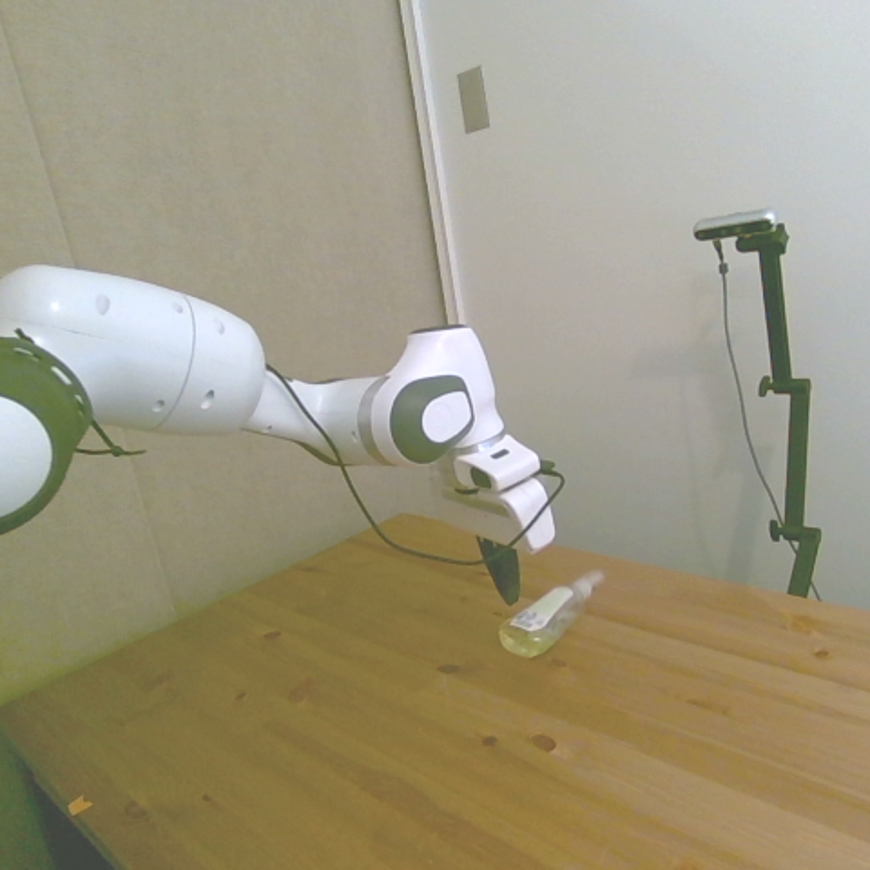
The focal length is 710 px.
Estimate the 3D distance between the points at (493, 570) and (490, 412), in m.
0.206
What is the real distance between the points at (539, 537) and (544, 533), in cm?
0.8
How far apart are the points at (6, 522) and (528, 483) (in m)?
0.483
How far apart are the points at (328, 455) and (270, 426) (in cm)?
8.5
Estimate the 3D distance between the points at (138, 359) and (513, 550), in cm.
48.8
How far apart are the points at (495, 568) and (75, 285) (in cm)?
54.6
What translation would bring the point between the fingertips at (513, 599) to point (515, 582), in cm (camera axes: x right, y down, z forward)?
0.2, -2.3, -1.5
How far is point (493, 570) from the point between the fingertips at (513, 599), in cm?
4.7
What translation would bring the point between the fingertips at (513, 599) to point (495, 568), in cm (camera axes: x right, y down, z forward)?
-2.2, -4.2, -1.9
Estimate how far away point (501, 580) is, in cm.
86.7
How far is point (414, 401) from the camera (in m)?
0.692
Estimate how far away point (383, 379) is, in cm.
72.5
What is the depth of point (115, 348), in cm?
47.2
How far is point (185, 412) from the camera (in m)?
0.523
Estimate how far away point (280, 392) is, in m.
0.705
